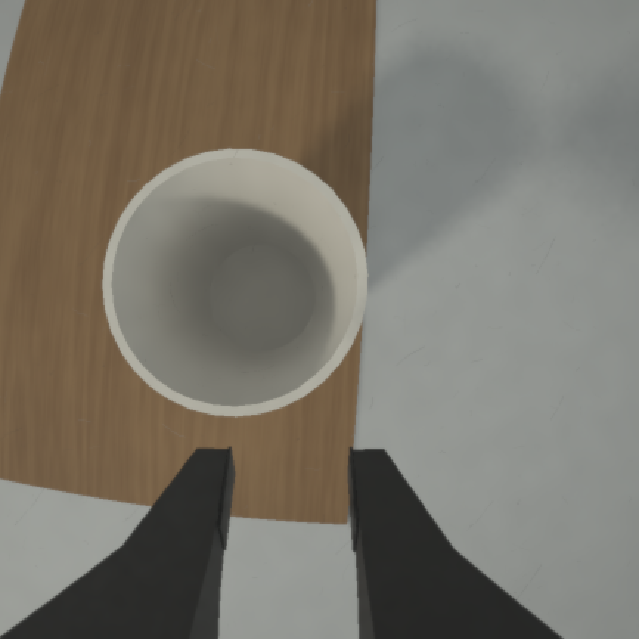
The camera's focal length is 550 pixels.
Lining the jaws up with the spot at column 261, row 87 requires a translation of 20 mm left and 41 mm up.
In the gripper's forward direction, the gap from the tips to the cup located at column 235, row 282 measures 142 mm.
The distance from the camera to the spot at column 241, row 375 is 199 mm.
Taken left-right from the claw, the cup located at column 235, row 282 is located 30 mm left.
